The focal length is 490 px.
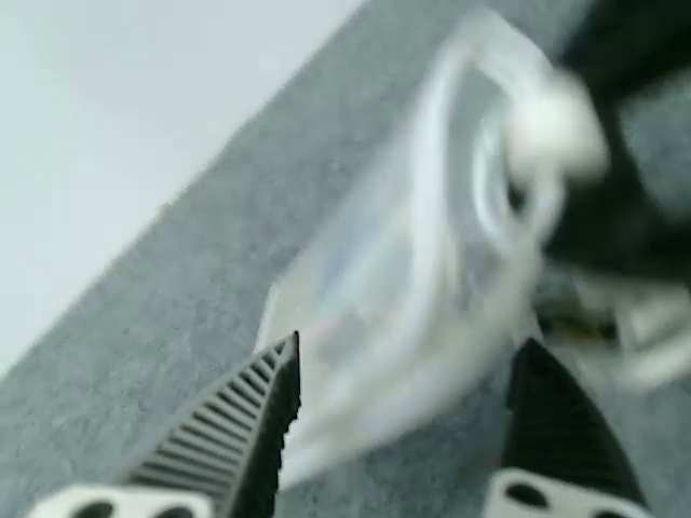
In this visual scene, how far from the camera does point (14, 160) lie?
0.42 metres

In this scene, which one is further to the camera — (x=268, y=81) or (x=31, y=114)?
(x=268, y=81)

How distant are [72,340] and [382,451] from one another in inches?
12.69

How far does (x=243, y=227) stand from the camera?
1.383 feet

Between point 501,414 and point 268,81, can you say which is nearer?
point 501,414

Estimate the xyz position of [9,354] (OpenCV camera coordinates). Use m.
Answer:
(-0.317, 0.088, 0.459)

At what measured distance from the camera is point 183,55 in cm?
49.7

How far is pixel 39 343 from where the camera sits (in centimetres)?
45.8

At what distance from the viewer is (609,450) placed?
0.08 m

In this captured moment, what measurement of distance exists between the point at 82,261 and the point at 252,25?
309 millimetres

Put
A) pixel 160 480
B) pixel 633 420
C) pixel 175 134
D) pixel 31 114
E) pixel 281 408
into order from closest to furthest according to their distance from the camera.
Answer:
pixel 160 480 < pixel 281 408 < pixel 633 420 < pixel 31 114 < pixel 175 134

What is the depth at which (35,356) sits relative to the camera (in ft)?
1.47

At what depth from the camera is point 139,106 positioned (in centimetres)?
48.2

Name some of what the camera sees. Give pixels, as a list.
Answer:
- pouch (410, 292)

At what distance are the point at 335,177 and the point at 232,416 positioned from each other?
1.080 feet

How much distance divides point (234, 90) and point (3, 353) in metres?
0.35

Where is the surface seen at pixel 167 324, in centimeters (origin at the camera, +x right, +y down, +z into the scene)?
(-14.2, 5.0, 39.0)

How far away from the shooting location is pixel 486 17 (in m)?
0.45
